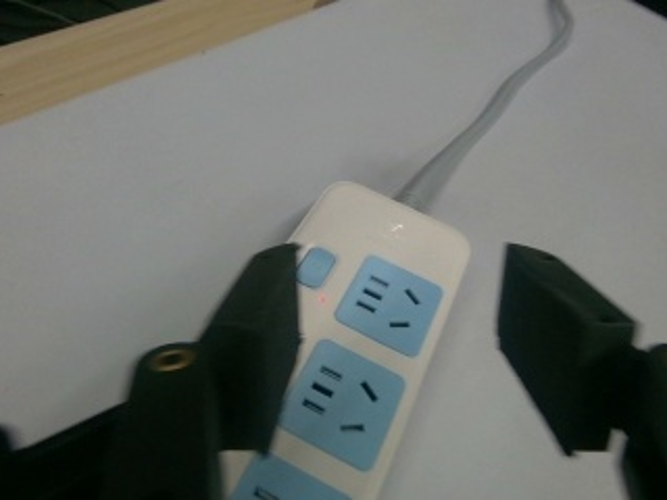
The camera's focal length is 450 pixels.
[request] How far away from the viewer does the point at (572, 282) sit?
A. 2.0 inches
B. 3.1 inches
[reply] B. 3.1 inches
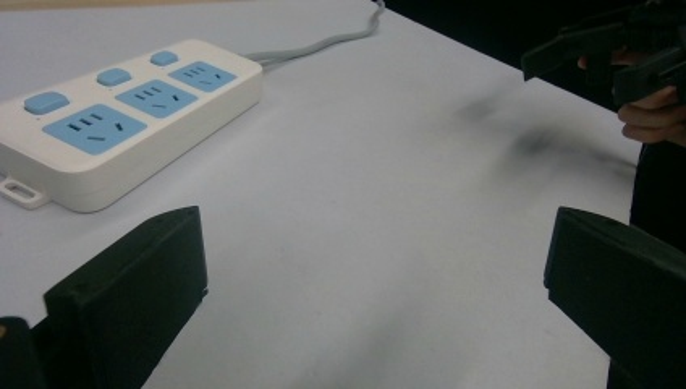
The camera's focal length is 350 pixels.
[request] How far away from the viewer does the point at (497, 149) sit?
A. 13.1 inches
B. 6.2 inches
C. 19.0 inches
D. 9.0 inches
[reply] A. 13.1 inches
